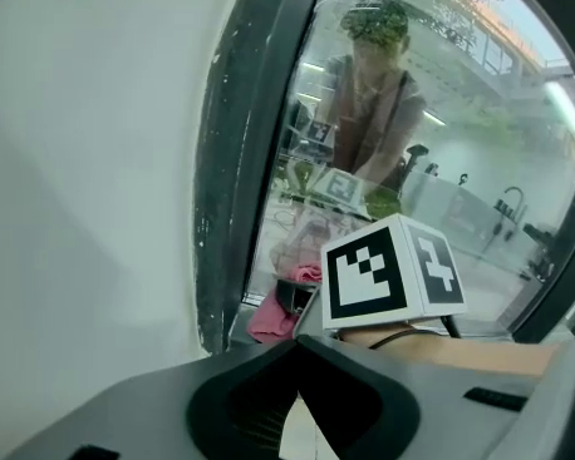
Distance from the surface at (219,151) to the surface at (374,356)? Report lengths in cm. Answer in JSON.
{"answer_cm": 15.8}
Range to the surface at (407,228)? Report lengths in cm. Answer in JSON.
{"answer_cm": 10.5}
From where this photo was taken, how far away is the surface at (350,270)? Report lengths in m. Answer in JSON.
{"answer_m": 0.122}
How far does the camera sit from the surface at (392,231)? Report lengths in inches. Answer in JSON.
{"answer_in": 4.3}
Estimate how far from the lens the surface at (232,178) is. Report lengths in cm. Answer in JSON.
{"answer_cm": 13.8}
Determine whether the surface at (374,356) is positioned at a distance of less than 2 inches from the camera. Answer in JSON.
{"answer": false}
